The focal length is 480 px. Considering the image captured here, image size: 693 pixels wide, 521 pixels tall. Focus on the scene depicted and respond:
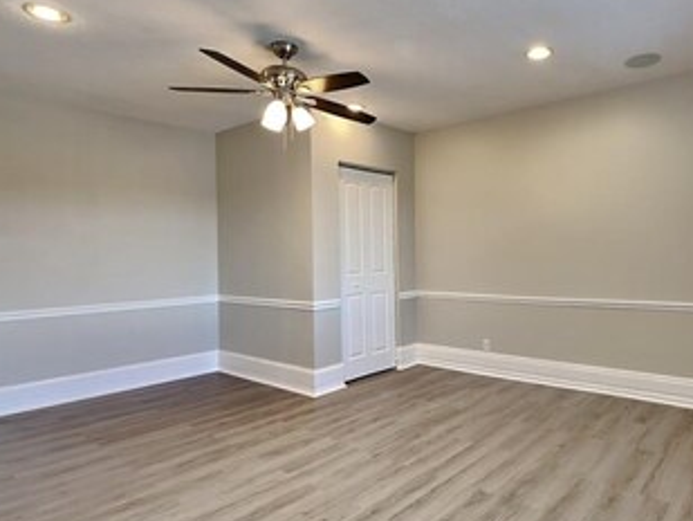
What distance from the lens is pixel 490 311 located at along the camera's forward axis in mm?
4440

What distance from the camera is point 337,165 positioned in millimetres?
4536

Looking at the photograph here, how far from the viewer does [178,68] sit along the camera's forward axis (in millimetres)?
3617

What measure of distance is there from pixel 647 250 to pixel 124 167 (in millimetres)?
4607

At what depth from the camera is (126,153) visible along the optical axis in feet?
16.4

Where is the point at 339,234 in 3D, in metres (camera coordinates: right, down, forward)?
(0.03, -0.23, 4.61)

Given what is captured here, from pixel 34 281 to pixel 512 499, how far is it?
4130 mm

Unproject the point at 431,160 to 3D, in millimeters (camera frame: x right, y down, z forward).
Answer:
(955, -1033, 4936)

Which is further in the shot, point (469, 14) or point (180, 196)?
point (180, 196)

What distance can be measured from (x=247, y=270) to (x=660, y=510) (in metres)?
4.12

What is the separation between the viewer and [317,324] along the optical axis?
4382 mm

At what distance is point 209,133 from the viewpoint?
543cm

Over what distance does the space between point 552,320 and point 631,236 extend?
995 millimetres

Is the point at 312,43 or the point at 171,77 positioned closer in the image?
the point at 312,43

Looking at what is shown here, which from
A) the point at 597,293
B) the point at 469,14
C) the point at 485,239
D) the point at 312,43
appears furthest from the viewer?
the point at 485,239

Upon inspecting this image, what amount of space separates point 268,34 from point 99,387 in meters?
3.43

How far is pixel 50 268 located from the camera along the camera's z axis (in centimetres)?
470

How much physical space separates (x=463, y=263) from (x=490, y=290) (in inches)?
16.5

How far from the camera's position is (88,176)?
484 centimetres

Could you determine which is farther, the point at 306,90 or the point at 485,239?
the point at 485,239

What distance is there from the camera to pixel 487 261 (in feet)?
14.6

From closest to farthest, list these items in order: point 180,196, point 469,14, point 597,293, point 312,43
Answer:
point 469,14 → point 312,43 → point 597,293 → point 180,196

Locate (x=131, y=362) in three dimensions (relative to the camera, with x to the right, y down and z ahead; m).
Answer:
(-1.81, 0.94, 5.00)
